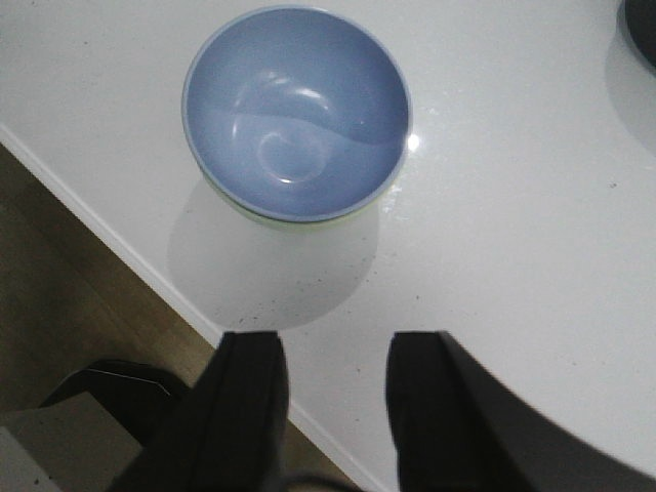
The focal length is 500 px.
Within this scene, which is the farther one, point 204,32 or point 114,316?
point 114,316

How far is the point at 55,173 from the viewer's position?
35.9cm

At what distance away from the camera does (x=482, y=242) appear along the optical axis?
0.348m

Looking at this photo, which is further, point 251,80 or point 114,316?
point 114,316

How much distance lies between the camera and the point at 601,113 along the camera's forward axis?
38.8cm

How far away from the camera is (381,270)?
339 mm

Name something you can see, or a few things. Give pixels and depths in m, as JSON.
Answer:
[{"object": "blue bowl", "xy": [297, 108], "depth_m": 0.351}, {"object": "green bowl", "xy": [268, 219], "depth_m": 0.290}]

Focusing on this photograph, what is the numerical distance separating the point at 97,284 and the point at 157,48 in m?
0.830

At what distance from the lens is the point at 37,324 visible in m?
1.070

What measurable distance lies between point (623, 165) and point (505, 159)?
8.6 centimetres

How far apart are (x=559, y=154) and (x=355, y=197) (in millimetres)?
171

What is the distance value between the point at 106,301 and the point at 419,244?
0.925 metres

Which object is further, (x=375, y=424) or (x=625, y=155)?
(x=625, y=155)

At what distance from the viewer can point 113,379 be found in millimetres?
935

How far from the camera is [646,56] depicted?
16.00 inches

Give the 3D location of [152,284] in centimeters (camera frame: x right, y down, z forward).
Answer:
(-11.4, 3.3, 33.4)

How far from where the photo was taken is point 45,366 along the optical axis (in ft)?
3.411

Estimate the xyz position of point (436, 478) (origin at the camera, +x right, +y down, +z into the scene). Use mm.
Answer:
(16, 36, 75)
